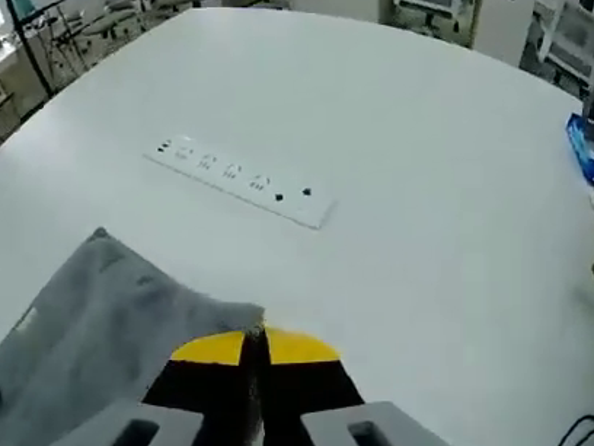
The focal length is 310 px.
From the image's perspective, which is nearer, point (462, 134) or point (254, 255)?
point (254, 255)

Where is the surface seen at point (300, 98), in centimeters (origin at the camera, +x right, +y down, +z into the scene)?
(1.0, -20.2, 47.5)

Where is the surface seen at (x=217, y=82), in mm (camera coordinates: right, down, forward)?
(-142, -262, 517)

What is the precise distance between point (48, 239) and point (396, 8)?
2.935 metres

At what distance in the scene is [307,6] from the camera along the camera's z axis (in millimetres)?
2134

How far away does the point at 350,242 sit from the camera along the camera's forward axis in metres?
0.329

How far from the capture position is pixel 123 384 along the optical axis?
0.790 feet

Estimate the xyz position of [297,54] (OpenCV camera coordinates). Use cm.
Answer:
(1.2, -34.1, 56.5)

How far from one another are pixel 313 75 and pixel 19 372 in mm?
654

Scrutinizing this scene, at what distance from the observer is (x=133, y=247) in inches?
12.94

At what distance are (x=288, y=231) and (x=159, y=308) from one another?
16.3 cm

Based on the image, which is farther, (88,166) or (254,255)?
(88,166)

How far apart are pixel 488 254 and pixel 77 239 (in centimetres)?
51.4

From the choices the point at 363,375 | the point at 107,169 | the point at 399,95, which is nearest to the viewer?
the point at 363,375

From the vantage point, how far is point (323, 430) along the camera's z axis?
6.1cm

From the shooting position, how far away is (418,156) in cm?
39.6

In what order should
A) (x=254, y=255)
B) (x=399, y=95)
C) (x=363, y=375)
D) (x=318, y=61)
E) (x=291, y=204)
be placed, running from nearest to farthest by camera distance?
1. (x=363, y=375)
2. (x=254, y=255)
3. (x=291, y=204)
4. (x=399, y=95)
5. (x=318, y=61)

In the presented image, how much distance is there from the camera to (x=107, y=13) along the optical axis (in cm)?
212.5

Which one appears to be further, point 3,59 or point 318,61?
point 3,59

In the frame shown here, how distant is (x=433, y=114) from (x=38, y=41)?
235.7 cm

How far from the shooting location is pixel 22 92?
178.8 cm

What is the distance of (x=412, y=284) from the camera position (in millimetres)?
300

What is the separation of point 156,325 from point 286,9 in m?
3.068
